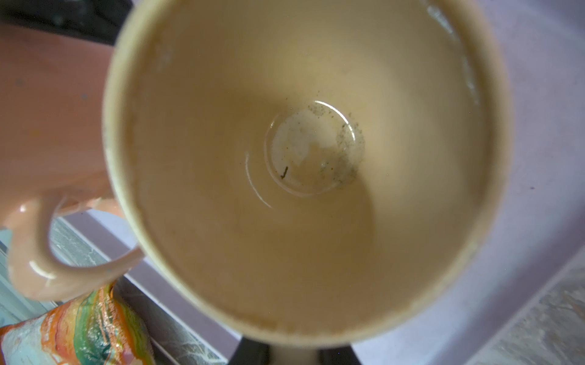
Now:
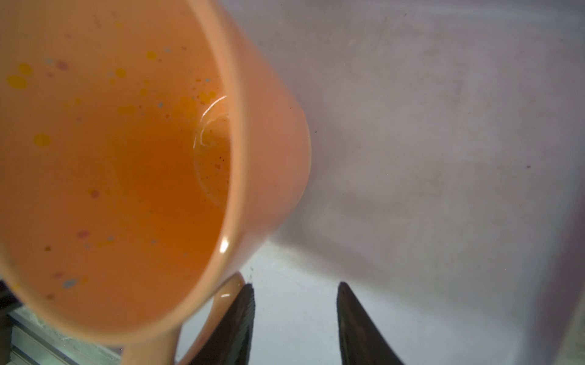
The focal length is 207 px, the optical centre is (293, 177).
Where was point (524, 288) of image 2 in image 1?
[480, 286]
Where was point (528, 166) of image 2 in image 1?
[530, 188]
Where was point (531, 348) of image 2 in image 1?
[465, 332]
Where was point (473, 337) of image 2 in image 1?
[423, 313]
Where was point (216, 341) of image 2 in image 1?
on the gripper
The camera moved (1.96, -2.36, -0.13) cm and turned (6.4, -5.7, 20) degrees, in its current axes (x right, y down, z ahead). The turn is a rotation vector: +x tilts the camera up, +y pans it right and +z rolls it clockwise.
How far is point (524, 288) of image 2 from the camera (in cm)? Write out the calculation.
Match in image 1: (480, 286)
Lens distortion: small, but non-square pixels can throw off triangulation
Estimated depth ≈ 10.4 cm
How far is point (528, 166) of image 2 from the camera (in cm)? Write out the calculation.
Match in image 1: (530, 188)
Lens distortion: small
Without the rotation = (530, 188) rotated by (-6.4, 5.7, -20) degrees = (572, 118)
Disparity in y = 118 - 166 = -48 px
Pixels from centre = 118 - 177 = -59 px
Depth = (focal length · move down - pixels from centre · move ahead) / disparity = (207 · (-2.36) - (-59) · (-0.13)) / (-48) = (-488.52 - 7.67) / (-48) = -496.19 / (-48) = 10.3 cm
